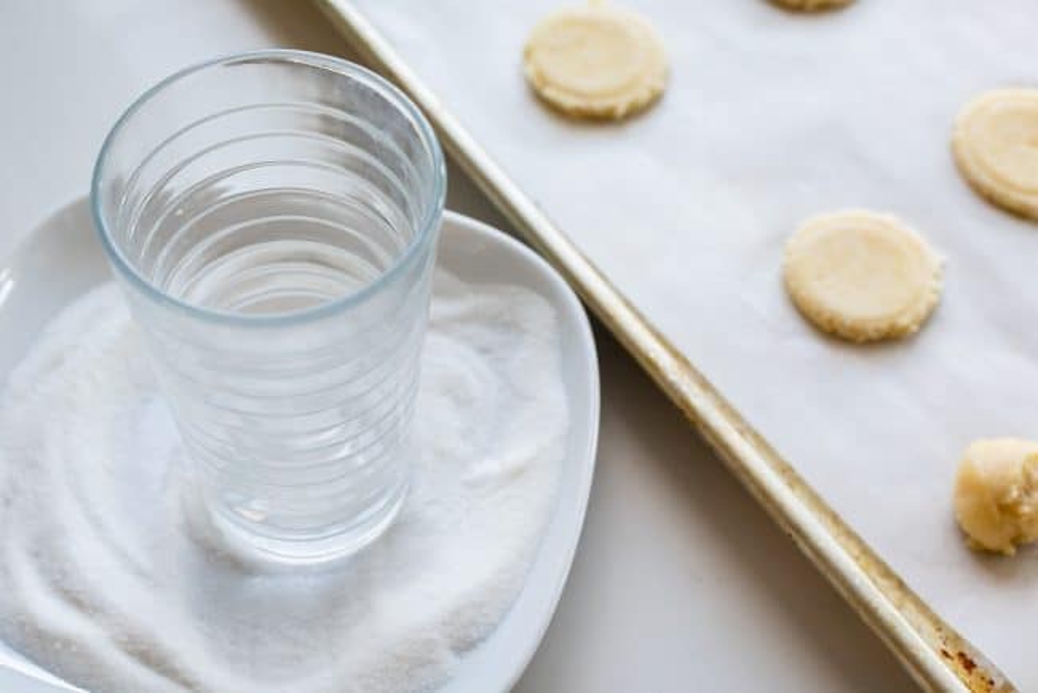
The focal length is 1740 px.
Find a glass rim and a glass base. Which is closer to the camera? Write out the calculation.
Glass rim: pixel (323, 307), depth ≈ 40.0 cm
Glass base: pixel (309, 545), depth ≈ 47.5 cm
Comparison: 40.0 < 47.5
Closer: glass rim
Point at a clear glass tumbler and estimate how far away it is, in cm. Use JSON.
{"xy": [278, 286], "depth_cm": 48.5}
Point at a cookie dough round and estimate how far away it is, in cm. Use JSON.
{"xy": [861, 275], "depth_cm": 56.3}
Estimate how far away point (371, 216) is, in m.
0.47
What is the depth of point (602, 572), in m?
0.50
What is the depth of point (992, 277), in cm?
57.4
